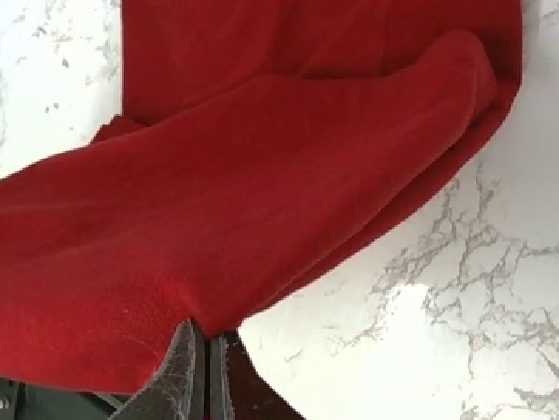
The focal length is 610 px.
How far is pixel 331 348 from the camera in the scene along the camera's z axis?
33.3 cm

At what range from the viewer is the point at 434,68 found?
277mm

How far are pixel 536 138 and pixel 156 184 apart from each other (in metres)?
0.175

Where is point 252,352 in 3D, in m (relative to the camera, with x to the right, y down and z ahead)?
(-0.017, 0.087, 0.363)

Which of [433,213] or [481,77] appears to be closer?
[481,77]

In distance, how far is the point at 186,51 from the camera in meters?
0.379

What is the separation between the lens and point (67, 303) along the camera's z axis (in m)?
0.210

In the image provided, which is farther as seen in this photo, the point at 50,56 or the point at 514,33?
the point at 50,56

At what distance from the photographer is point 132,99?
409mm

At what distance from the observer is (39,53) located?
479 mm

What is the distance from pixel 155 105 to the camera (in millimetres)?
398

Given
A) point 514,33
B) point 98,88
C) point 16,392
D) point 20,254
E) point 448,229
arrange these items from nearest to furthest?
point 20,254 → point 514,33 → point 448,229 → point 98,88 → point 16,392

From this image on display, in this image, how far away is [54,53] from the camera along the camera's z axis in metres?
0.467

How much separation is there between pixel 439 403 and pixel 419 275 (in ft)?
0.210

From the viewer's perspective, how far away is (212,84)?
364 mm

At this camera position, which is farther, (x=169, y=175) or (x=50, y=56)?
(x=50, y=56)

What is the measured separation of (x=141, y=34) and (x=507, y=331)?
28.6 cm

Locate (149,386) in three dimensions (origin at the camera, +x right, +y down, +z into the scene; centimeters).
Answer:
(-2.2, 3.0, 9.8)

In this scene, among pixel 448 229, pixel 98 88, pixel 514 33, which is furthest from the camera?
pixel 98 88

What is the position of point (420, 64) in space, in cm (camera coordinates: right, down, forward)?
(6.3, -6.5, 28.5)

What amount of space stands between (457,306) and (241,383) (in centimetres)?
21.7

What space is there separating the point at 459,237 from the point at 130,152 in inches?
6.67

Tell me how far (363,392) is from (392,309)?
1.94 inches
